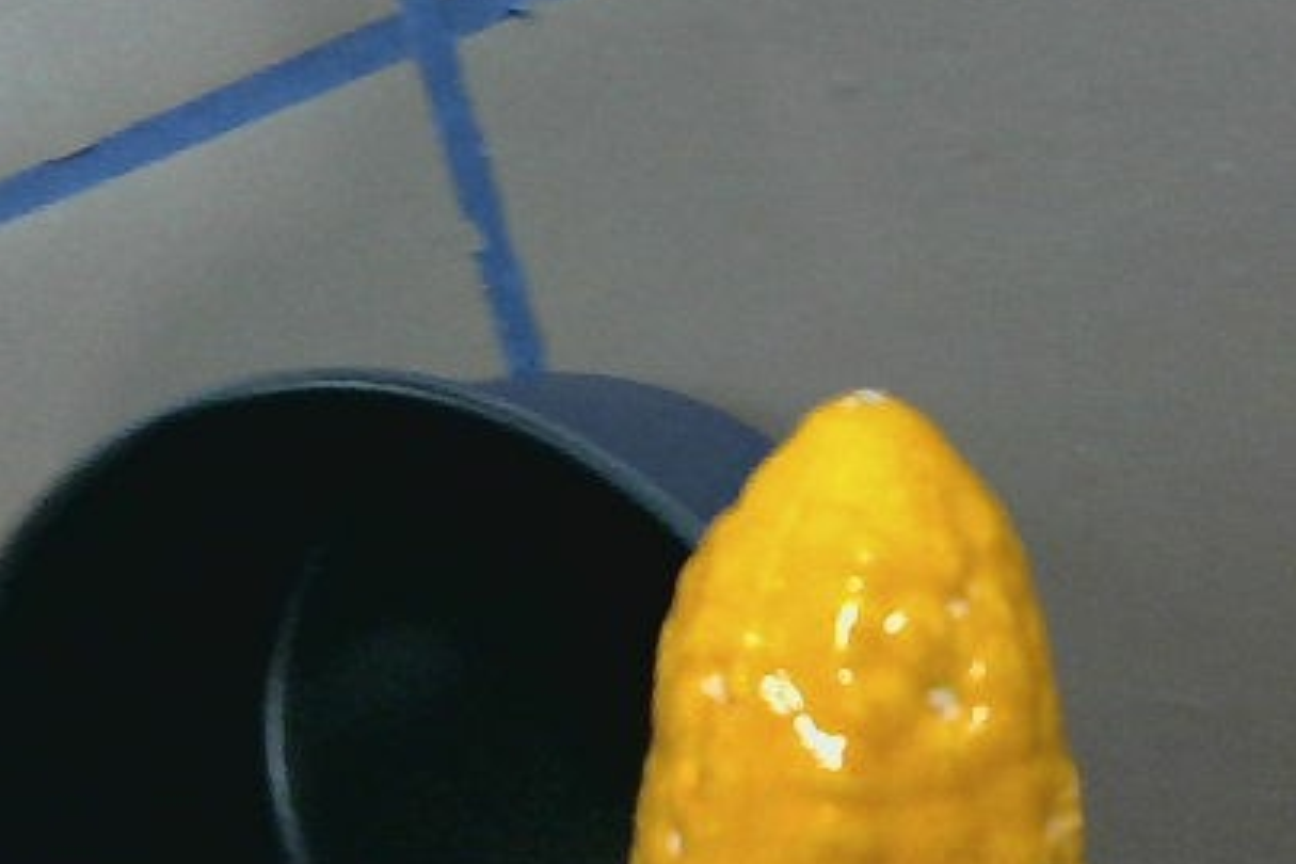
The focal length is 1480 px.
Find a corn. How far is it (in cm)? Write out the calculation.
Position in the image: (859, 814)
Opposite edges: (654, 747), (1067, 747)
Apparent span = 1067 - 654 = 413 px
Real span ~ 3.5 cm
Distance = focal length * real span / apparent span = 1480 * 3.5 / 413 = 12.5 cm
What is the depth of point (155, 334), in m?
0.336
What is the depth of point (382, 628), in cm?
31.0
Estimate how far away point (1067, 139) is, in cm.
26.8
